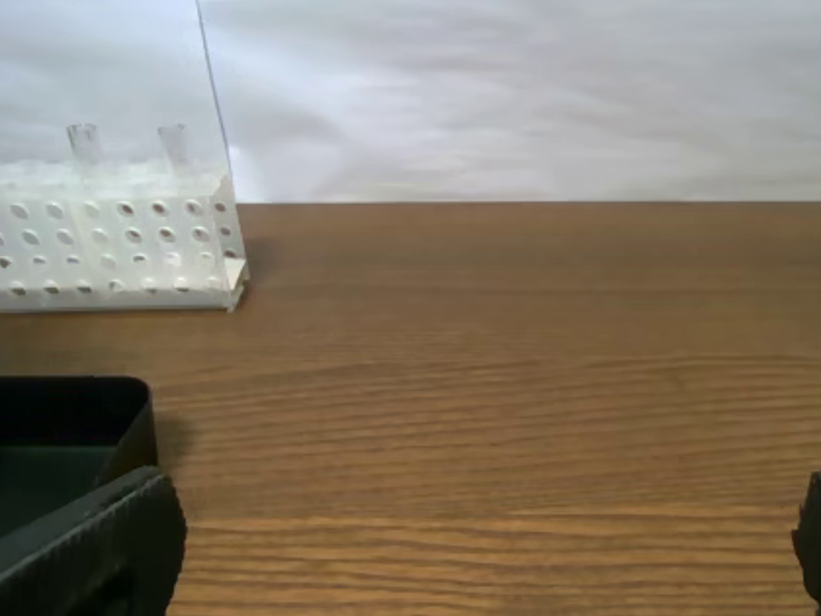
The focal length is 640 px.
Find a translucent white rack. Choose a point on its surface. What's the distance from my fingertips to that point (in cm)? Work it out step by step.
Where the fingertips would meet: at (494, 502), depth ≈ 9.8 cm
Translucent white rack: at (85, 235), depth ≈ 42.3 cm
Forward = object depth - fingertip depth = 42.3 - 9.8 = 32.5 cm
Right of the fingertips ≈ -27.2 cm
Down from the fingertips ≈ -8.1 cm
Distance = √(forward² + right² + down²) = √(32.5² + (-27.2)² + (-8.1)²) = 43.1 cm
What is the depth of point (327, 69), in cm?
56.0
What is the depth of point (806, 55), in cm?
57.8
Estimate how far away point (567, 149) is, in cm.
61.2
